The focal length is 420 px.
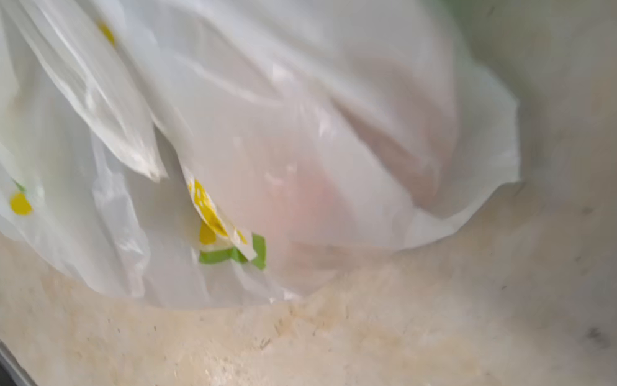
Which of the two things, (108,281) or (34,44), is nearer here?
(34,44)

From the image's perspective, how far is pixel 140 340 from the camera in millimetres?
275

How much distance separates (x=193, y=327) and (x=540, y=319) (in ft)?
0.629

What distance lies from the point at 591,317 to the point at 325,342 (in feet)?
0.390

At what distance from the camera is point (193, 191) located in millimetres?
146

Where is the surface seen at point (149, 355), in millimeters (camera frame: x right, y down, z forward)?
(-113, 107, 270)

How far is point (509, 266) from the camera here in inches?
8.15

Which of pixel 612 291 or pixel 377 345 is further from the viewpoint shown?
pixel 377 345

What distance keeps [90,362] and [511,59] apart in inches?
12.66

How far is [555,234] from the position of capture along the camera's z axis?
0.203 metres

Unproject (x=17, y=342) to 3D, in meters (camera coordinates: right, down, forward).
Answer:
(-0.257, 0.120, 0.319)

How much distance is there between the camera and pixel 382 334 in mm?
219

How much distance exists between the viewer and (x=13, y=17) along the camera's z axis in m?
0.113

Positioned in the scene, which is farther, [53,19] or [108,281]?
[108,281]

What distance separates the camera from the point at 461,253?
0.215m

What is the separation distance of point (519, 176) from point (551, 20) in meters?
0.067

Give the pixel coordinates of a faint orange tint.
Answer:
(308, 201)

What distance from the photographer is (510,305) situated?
203mm
